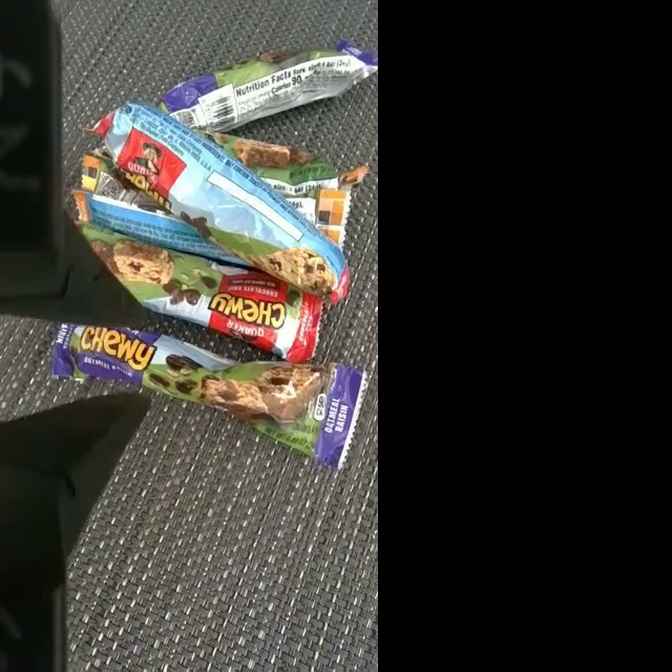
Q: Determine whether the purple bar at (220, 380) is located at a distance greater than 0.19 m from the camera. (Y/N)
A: N
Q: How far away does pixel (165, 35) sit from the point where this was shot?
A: Approximately 0.217 m
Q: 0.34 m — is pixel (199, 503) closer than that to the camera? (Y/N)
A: Y
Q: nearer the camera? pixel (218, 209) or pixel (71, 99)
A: Pixel (218, 209)
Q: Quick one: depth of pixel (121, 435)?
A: Approximately 0.081 m
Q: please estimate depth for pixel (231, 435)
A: Approximately 0.151 m
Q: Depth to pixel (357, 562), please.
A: Approximately 0.135 m
